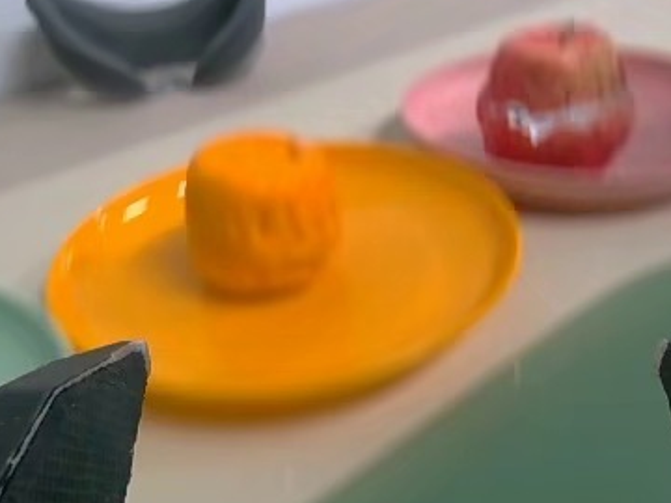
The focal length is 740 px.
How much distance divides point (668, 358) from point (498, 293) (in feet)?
0.581

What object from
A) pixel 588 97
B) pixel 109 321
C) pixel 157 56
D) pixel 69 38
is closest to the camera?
pixel 109 321

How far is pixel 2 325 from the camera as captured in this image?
28.5 cm

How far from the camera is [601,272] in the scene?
1.001 ft

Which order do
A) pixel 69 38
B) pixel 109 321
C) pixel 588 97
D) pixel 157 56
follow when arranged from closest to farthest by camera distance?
1. pixel 109 321
2. pixel 588 97
3. pixel 69 38
4. pixel 157 56

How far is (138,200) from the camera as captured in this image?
14.03 inches

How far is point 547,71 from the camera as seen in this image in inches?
13.50

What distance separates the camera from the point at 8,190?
0.432 meters

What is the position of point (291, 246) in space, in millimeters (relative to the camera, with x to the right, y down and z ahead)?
(-17, -1, 292)

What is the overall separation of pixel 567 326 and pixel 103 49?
1.527 ft

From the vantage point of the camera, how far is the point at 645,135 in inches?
16.28

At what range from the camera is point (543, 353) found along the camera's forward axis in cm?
25.9

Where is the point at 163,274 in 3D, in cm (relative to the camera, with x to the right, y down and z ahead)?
(-7.5, 1.0, 32.1)

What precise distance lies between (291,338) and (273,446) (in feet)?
0.176

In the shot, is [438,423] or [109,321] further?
[109,321]

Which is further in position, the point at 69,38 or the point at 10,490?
the point at 69,38

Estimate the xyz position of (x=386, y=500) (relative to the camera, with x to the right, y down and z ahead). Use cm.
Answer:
(1.5, 7.2, 20.8)

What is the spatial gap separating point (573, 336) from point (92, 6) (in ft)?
1.590

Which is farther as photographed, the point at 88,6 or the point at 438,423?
the point at 88,6

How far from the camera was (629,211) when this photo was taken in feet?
1.146

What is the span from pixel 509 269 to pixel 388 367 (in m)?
0.071

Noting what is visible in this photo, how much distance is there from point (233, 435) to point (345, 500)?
0.048 m

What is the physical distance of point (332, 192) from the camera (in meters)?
0.302
